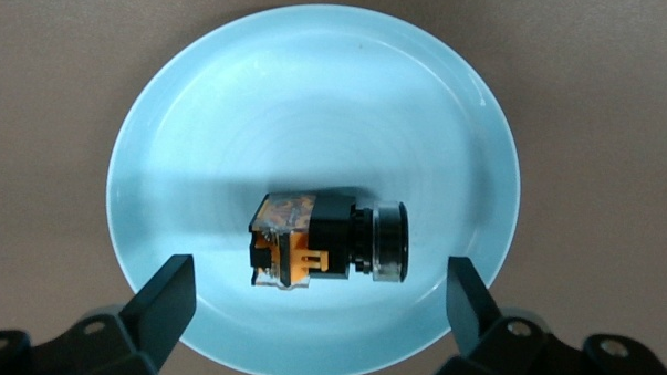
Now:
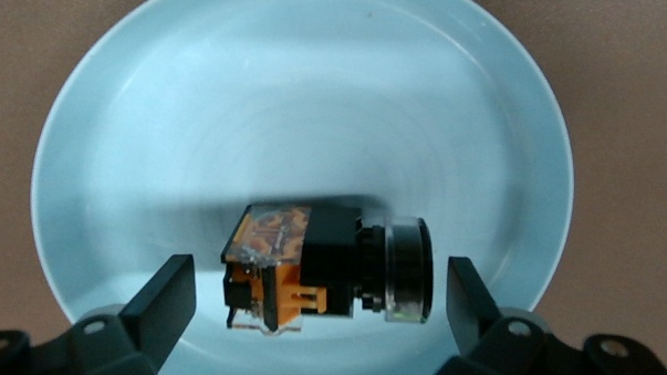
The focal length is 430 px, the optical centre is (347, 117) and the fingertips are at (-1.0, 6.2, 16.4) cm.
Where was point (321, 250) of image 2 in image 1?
[324, 223]
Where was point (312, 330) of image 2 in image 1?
[317, 286]
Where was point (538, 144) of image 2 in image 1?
[491, 146]
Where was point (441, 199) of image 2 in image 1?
[418, 189]
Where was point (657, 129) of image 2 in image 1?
[588, 136]
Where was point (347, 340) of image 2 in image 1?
[344, 295]
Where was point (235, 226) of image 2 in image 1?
[257, 208]
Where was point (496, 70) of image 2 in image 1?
[458, 89]
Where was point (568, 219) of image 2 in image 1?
[517, 208]
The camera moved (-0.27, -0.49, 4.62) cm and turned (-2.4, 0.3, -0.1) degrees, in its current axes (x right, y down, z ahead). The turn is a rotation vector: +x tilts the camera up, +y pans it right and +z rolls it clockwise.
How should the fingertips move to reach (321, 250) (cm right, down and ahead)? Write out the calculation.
Same point in image 1: (324, 223)
Lens distortion: small
With the camera's turn undone = (324, 223) rotated by (2.4, -0.3, 0.1) degrees = (322, 204)
Disparity in y = 204 - 250 = -46 px
Pixels from centre = 204 - 117 = 87 px
Depth = (focal length * move down - pixels from centre * move ahead) / disparity = (430 * (-0.49) - 87 * 4.62) / (-46) = (-210.7 - 401.94) / (-46) = -612.64 / (-46) = 13.3 cm
Right of the camera = (x - centre x) * depth / focal length = (321 - 347) * 13.3 / 430 = -0.8 cm
Down from the camera = (y - centre y) * depth / focal length = (250 - 117) * 13.3 / 430 = 4.1 cm
Offset = (right, down, depth) - fingertips = (-0.8, 4.1, 13.3) - (-1.0, 6.2, 16.4) = (0.2, -2.1, -3.1) cm
Would closing now pinch that exact spot? no
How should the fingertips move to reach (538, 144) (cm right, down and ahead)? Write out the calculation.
Same point in image 1: (491, 146)
Lens distortion: small
With the camera's turn undone = (491, 146) rotated by (2.4, -0.3, 0.1) degrees = (488, 128)
Disparity in x = 488 - 538 = -50 px
Pixels from centre = 488 - 347 = 141 px
Depth = (focal length * move right - pixels from centre * move ahead) / disparity = (430 * (-0.27) - 141 * 4.62) / (-50) = (-116.1 - 651.42) / (-50) = -767.52 / (-50) = 15.4 cm
Right of the camera = (x - centre x) * depth / focal length = (538 - 347) * 15.4 / 430 = 6.8 cm
Down from the camera = (y - centre y) * depth / focal length = (144 - 117) * 15.4 / 430 = 1.0 cm
Offset = (right, down, depth) - fingertips = (6.8, 1.0, 15.4) - (-1.0, 6.2, 16.4) = (7.8, -5.2, -1.0) cm
Would closing now pinch that exact spot? no
